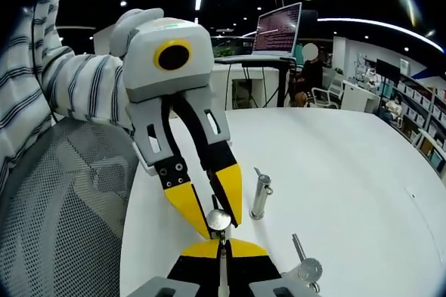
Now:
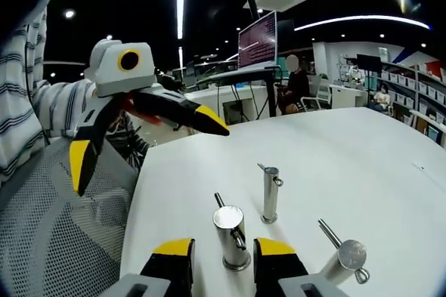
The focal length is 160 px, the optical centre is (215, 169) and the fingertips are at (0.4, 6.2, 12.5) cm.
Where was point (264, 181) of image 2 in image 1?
[257, 184]
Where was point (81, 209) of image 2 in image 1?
[81, 179]
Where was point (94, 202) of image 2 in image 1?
[92, 170]
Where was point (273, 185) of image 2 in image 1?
[263, 191]
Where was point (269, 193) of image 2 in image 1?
[260, 196]
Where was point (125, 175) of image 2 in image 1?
[128, 149]
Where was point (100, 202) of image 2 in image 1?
[99, 170]
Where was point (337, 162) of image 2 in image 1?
[331, 171]
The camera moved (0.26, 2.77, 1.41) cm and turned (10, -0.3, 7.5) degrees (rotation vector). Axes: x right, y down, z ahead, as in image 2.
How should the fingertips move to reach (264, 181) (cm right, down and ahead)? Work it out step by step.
In image 1: (257, 184)
Lens distortion: small
Corrected for the turn = (257, 184) rotated by (-10, 0.3, -7.5) degrees = (263, 207)
Parallax in y = 207 - 181 = 26 px
Pixels from centre = 207 - 169 = 38 px
Depth = (focal length * move down - pixels from centre * move ahead) / parallax = (160 * 2.77 - 38 * 1.41) / 26 = (443.2 - 53.58) / 26 = 389.62 / 26 = 15.0 cm
Right of the camera ~ 4.8 cm
Down from the camera ~ 1.2 cm
Offset = (right, down, depth) - fingertips = (4.8, 1.2, 15.0) - (0.4, 6.2, 12.5) = (4.4, -5.0, 2.5) cm
Would closing now pinch that exact spot? no
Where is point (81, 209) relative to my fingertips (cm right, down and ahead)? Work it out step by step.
In image 1: (81, 179)
Lens distortion: too large to triangulate
Estimated depth ~ 16.6 cm
Right of the camera ~ -19.6 cm
Down from the camera ~ 5.9 cm
Offset = (right, down, depth) - fingertips = (-19.6, 5.9, 16.6) - (0.4, 6.2, 12.5) = (-20.0, -0.3, 4.1) cm
Would closing now pinch that exact spot? no
